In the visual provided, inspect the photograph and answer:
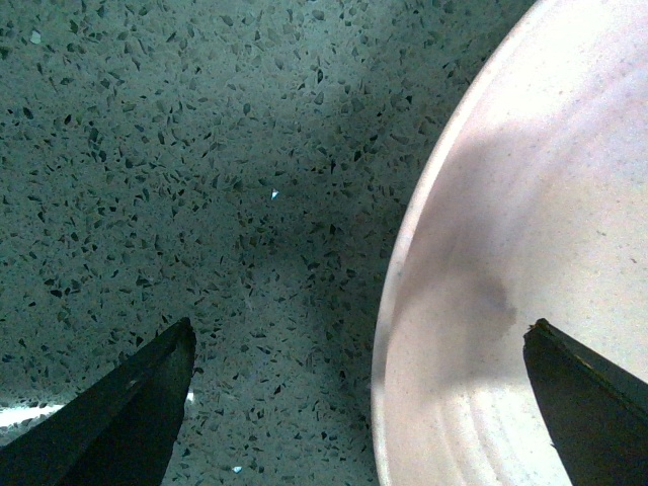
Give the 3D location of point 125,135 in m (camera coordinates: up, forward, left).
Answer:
(0.028, 0.099, 0.049)

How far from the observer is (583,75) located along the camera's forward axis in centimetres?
9.4

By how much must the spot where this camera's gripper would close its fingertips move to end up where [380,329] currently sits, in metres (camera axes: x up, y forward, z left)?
(0.005, -0.021, -0.002)

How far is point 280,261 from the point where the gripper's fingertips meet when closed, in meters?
0.03

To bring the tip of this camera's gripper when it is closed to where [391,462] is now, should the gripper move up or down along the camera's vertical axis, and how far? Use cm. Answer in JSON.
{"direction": "down", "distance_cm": 2.5}

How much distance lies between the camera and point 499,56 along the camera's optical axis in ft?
0.24

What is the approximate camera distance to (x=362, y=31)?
0.320 ft

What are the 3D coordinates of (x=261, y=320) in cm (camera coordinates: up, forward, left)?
(-1.9, 10.7, 1.6)

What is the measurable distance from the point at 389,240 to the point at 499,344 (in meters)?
0.04

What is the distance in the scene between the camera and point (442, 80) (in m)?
0.10

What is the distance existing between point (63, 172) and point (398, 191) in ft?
0.28

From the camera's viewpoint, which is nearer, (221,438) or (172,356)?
(172,356)

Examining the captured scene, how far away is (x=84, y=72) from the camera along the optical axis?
0.10m

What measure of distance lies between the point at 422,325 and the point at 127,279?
0.251 ft

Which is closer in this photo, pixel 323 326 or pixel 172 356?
pixel 172 356

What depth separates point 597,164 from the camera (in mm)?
102

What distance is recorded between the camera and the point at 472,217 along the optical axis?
0.10 m

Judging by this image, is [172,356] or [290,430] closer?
[172,356]

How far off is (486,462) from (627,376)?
0.05 m

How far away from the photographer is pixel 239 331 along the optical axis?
10.7 centimetres

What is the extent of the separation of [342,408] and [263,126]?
7.9cm

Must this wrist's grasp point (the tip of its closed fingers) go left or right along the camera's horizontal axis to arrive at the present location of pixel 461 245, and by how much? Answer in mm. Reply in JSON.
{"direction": "right", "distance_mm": 26}

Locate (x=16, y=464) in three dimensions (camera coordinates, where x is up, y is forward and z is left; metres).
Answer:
(-0.030, 0.057, 0.043)

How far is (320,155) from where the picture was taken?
0.332 feet

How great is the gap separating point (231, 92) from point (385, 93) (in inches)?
1.49
